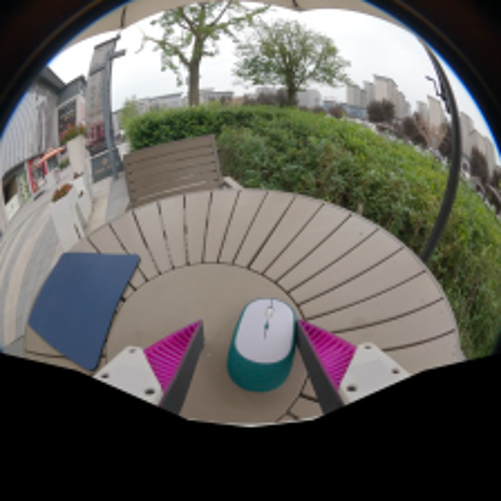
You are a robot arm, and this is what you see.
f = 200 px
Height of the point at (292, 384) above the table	0.0 centimeters.
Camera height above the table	19.5 centimeters.
